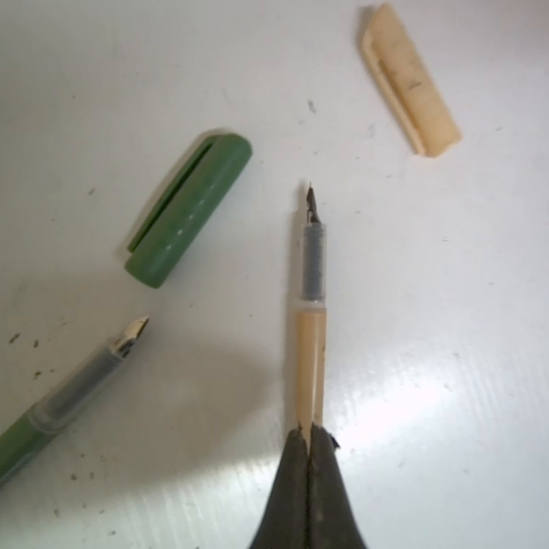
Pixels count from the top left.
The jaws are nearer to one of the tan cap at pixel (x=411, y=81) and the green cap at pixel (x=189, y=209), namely the green cap.
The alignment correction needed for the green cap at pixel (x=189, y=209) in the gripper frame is 39 mm to the left and 59 mm up.
